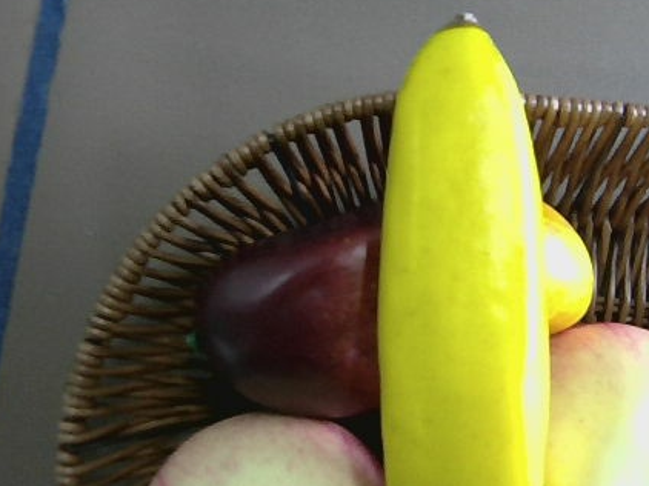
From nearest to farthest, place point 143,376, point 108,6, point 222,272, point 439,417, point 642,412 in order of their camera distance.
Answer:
point 439,417 < point 642,412 < point 222,272 < point 143,376 < point 108,6

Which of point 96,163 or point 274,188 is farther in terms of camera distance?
point 96,163

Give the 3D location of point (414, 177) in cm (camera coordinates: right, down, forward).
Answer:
(2.2, -1.6, 17.3)

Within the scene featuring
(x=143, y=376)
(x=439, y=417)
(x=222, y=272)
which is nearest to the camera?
(x=439, y=417)

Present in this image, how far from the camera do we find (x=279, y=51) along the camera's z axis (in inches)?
10.14

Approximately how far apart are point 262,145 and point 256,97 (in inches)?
2.03

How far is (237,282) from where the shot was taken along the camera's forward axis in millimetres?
210

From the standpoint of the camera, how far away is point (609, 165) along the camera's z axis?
230 millimetres

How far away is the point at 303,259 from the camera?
0.20 m

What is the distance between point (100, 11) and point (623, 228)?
0.671 feet

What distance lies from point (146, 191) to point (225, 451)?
10.3 centimetres

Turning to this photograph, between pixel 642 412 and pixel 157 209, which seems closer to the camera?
pixel 642 412

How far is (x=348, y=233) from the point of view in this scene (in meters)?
0.21

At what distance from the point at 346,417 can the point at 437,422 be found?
0.179ft

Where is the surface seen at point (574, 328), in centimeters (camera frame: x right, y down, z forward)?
(7.8, 2.7, 22.0)

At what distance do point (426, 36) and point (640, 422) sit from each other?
149 millimetres

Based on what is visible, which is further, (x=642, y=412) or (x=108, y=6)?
(x=108, y=6)

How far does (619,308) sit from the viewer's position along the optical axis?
0.26m

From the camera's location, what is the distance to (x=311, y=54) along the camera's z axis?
25.8 centimetres

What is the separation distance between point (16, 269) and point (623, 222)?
0.22m

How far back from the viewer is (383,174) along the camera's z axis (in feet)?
0.75

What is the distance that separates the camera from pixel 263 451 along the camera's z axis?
0.20m

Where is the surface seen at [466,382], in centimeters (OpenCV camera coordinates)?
(3.2, 3.1, 16.0)
